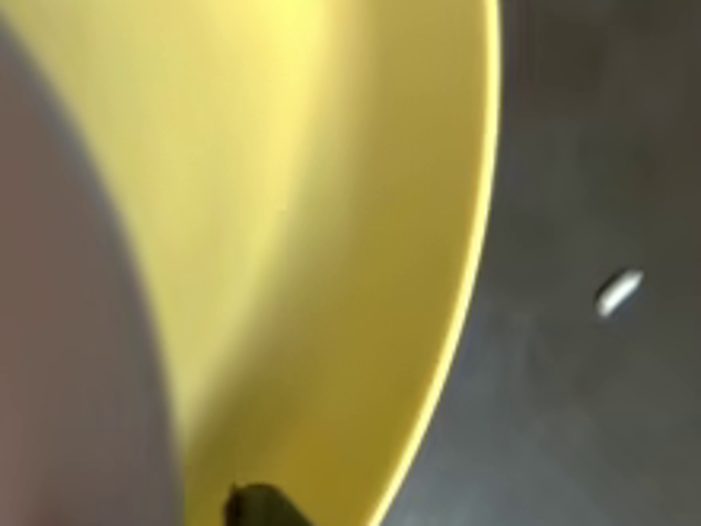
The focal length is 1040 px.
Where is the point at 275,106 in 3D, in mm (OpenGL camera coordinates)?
(-9, 18, -120)

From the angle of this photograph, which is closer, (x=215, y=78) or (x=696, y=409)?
(x=215, y=78)

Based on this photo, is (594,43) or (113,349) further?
(594,43)

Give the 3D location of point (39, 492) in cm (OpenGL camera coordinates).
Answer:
(-3.4, -2.6, -11.3)

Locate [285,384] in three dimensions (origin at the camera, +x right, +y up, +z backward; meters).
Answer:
(-0.008, -0.014, -0.122)

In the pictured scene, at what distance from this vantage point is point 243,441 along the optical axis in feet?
0.399

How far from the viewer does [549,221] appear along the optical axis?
143mm

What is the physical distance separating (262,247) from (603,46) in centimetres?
5.3

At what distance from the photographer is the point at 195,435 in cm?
12.2

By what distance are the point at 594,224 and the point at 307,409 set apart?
4.8cm

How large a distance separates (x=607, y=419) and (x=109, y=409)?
0.222ft

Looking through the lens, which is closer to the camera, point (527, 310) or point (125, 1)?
point (125, 1)

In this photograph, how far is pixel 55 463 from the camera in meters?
0.114

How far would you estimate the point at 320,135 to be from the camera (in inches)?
4.79

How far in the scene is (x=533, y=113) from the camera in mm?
140

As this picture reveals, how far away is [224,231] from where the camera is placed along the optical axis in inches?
4.78

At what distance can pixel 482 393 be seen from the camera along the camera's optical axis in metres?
0.142

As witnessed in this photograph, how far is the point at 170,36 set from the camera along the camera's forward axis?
4.52 inches

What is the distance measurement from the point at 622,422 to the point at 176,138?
72 mm
